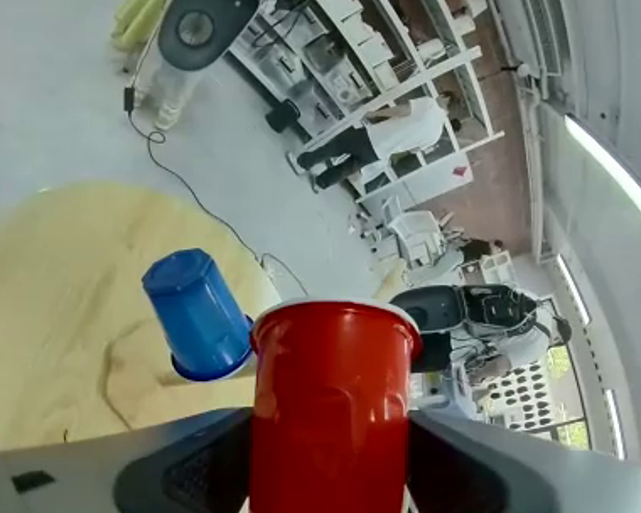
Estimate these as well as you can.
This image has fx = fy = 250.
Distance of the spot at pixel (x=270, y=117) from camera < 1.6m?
Nope.
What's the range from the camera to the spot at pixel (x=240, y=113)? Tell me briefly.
The spot at pixel (x=240, y=113) sits about 2.10m away.
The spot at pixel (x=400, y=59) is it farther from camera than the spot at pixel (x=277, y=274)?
Yep.
